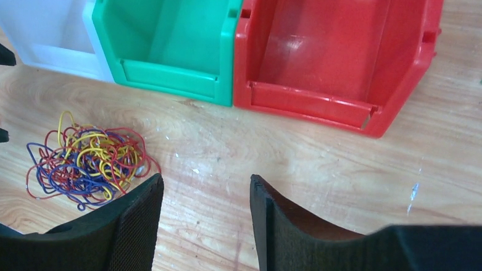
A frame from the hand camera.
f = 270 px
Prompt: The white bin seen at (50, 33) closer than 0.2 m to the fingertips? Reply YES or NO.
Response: NO

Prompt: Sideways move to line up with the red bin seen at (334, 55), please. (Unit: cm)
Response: Maybe 11.1 cm to the right.

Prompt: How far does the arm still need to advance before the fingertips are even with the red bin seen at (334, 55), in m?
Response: About 0.137 m along the axis.

